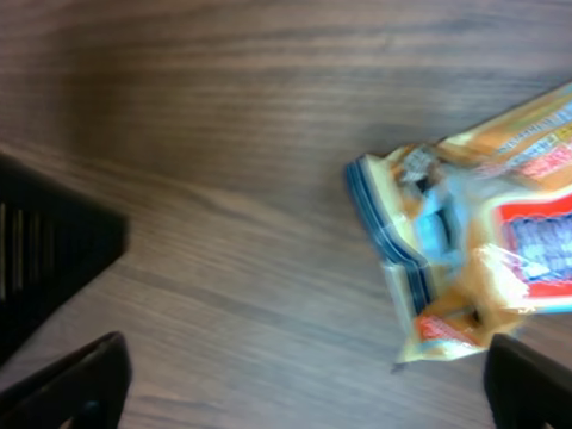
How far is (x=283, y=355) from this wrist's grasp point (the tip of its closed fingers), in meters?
0.176

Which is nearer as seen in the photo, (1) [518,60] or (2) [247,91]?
(1) [518,60]

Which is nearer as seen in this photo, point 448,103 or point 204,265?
point 448,103

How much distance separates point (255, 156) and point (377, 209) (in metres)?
0.087

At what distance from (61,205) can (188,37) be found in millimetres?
157

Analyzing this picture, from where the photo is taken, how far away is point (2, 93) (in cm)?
28.0

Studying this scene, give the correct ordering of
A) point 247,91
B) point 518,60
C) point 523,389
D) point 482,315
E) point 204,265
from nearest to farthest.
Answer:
point 523,389
point 482,315
point 518,60
point 247,91
point 204,265

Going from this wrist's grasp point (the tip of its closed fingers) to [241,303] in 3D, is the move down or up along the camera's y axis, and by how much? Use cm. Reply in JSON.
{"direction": "down", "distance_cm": 2.5}

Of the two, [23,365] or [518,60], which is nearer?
[518,60]

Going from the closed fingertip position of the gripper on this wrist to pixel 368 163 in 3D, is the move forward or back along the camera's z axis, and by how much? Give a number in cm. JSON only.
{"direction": "forward", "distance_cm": 9.2}

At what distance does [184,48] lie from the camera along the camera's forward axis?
0.768 feet

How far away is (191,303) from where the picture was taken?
27.2 cm

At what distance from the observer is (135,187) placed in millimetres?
265

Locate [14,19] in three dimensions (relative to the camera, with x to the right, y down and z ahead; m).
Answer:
(-0.180, -0.130, 0.264)

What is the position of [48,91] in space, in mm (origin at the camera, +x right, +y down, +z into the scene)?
(-161, -84, 268)

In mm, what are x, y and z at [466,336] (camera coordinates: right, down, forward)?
(82, 55, 170)

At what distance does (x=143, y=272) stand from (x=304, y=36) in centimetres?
19.0

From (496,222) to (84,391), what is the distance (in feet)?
0.502

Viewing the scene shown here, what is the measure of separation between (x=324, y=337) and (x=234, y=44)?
188 mm

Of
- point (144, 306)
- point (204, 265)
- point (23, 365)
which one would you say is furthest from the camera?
point (23, 365)

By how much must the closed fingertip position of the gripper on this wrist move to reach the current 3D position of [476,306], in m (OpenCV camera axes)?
(0.079, 0.006, 0.071)

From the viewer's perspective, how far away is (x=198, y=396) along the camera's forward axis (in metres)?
0.289

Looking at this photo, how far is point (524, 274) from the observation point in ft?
0.494

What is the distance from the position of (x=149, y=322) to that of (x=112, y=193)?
96mm

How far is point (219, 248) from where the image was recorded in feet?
0.841

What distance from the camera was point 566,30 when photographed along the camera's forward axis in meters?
0.177

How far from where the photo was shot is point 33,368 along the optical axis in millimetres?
334
